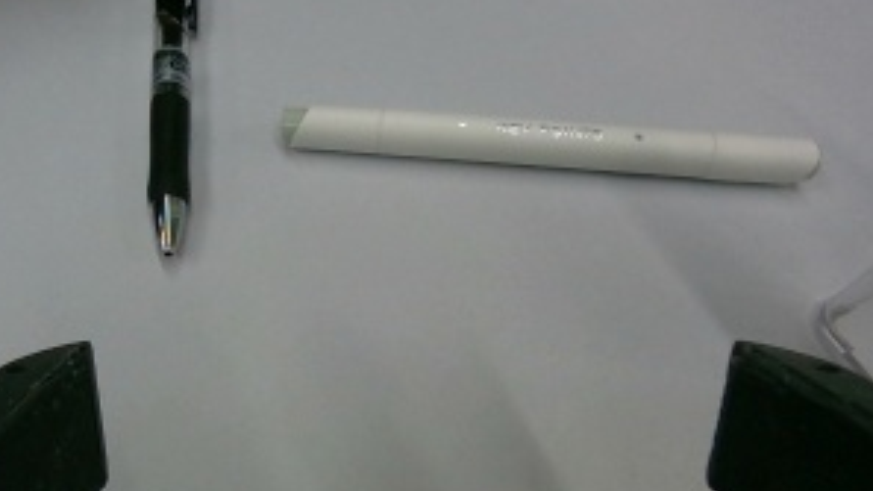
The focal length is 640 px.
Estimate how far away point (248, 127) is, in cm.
19.6
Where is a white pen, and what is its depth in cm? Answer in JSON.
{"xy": [386, 133], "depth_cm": 18.0}
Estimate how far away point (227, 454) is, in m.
0.149
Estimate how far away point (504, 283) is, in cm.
16.7
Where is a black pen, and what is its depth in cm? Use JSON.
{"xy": [171, 24], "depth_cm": 20.7}
